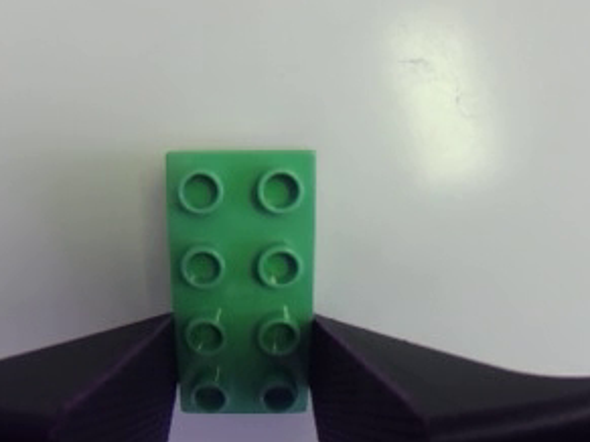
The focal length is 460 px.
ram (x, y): not in this picture
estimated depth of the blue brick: blue brick not found
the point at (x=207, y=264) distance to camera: 4.1 inches
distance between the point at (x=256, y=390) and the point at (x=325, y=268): 1.5 inches
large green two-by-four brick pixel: (x=244, y=270)
